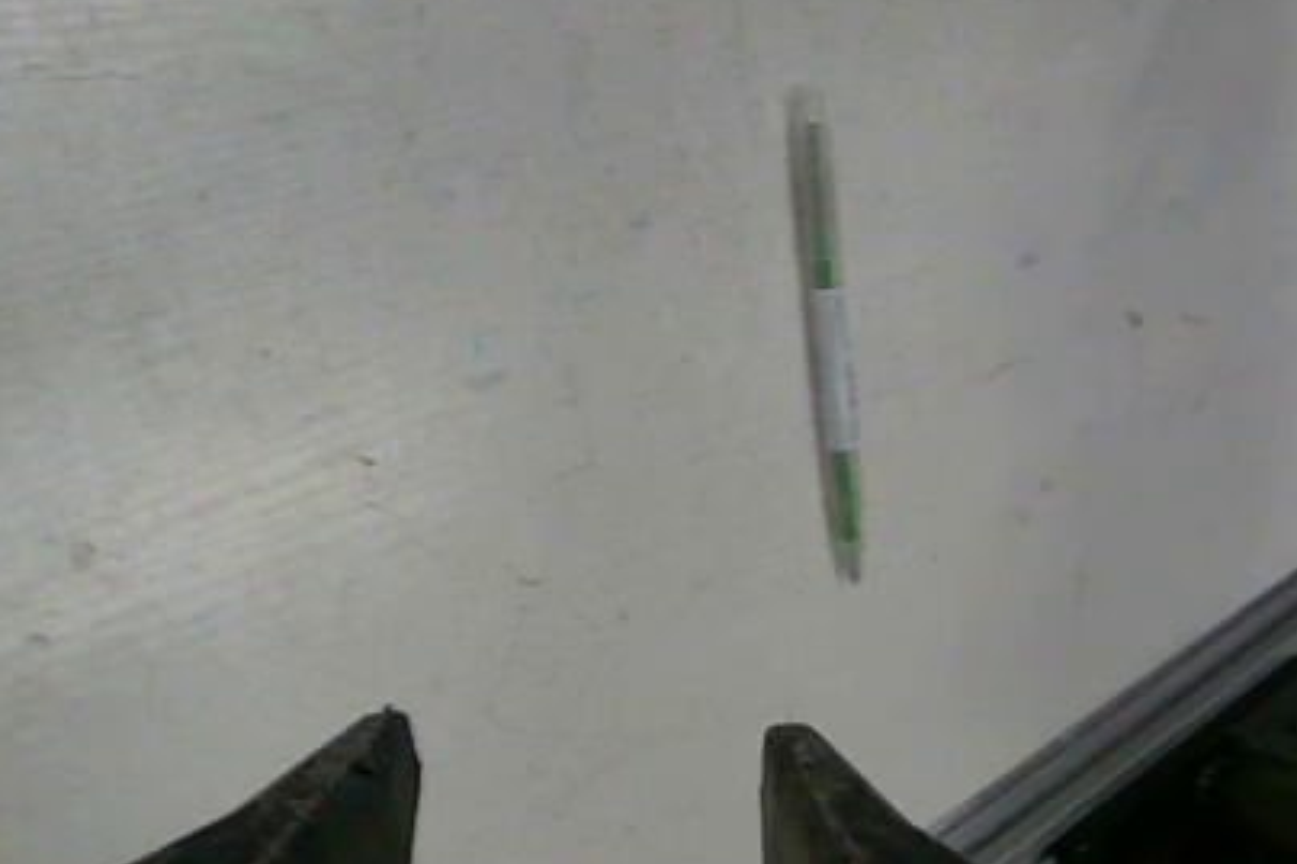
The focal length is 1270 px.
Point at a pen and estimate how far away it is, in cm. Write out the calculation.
Location: (836, 403)
Edge pixels: (804, 91), (855, 580)
Size in pixels = √((855 - 804)² + (580 - 91)²) = 492 px
Actual size ≈ 14.6 cm
Distance = focal length × actual size / size in pixels = 1270 × 14.6 / 492 = 37.7 cm
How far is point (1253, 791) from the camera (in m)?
0.54
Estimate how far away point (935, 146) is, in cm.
38.3
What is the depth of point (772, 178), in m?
0.35
